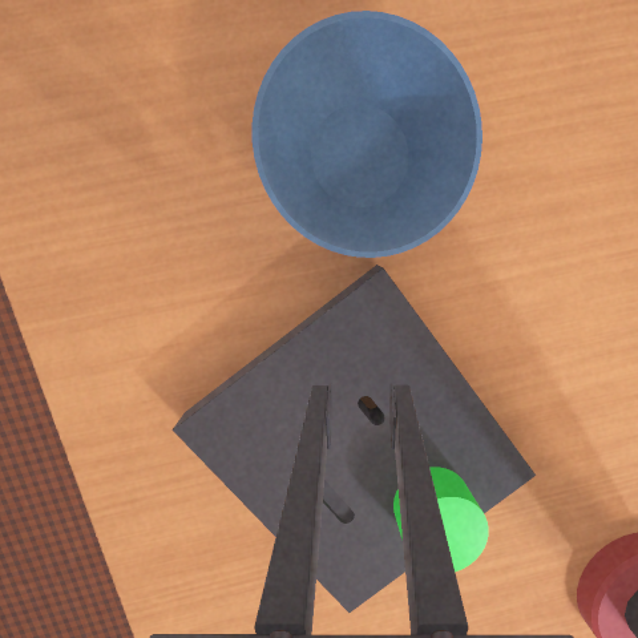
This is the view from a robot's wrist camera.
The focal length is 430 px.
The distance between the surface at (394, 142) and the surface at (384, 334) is 10 cm.
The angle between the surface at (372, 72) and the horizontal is 56 deg.
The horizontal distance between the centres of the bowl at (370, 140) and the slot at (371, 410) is 14 cm.
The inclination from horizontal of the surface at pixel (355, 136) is 0 deg.
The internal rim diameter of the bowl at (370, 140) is 10 cm.
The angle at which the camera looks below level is 79 deg.
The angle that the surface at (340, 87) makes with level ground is 54 deg.
